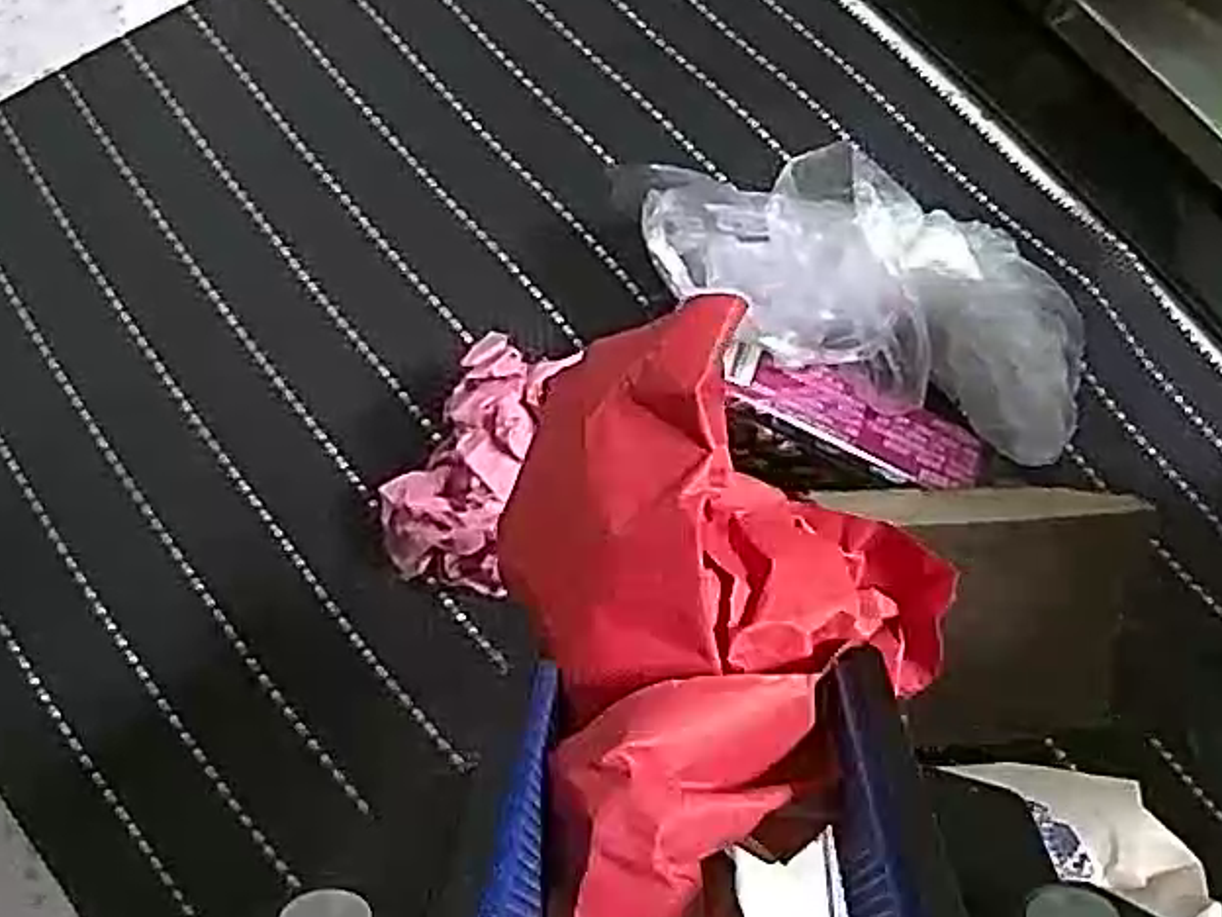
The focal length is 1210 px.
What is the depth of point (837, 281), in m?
0.238
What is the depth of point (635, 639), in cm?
11.3
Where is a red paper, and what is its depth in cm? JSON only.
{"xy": [686, 594], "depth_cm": 11.1}
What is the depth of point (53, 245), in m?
0.259
